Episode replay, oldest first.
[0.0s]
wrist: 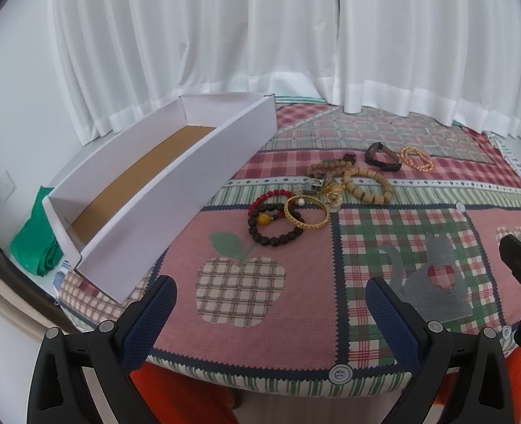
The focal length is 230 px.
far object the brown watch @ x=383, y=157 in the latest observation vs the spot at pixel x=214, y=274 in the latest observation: brown watch @ x=383, y=157 in the latest observation
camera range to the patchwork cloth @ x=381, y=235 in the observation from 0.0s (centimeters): 28
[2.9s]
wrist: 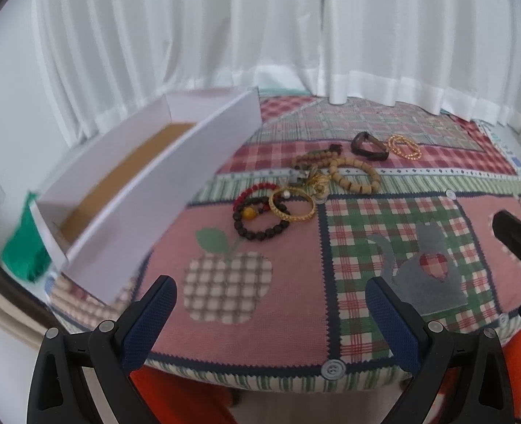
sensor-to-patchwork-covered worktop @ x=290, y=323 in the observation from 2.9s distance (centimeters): 21
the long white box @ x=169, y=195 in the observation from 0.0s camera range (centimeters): 29
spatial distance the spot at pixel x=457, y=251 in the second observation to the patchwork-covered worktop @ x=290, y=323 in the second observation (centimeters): 25
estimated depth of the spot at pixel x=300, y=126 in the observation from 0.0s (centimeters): 53
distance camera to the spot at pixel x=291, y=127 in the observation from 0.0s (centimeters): 53
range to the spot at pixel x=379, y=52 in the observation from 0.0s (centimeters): 45
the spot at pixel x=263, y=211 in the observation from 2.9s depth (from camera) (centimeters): 32
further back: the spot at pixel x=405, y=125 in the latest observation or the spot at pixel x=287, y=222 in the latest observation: spot at pixel x=405, y=125 in the latest observation
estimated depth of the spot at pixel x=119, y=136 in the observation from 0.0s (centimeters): 45
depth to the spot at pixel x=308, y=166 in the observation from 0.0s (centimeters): 41
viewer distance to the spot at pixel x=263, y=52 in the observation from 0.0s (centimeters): 57
